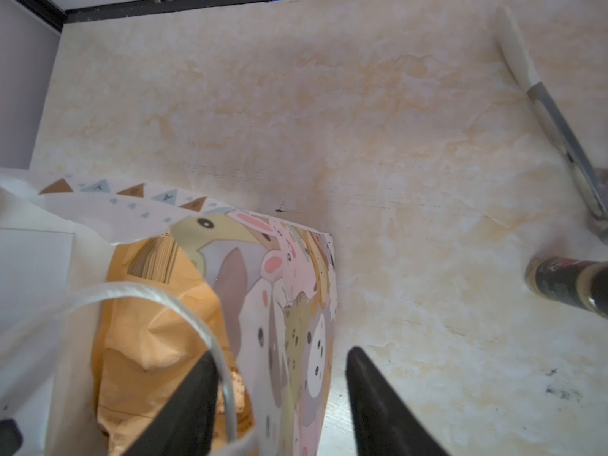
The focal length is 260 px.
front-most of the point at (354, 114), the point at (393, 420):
point at (393, 420)
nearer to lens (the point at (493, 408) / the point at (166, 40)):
point at (493, 408)
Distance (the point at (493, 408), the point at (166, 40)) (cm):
64.4
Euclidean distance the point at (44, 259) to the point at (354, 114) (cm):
32.7
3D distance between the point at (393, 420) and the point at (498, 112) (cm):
34.3
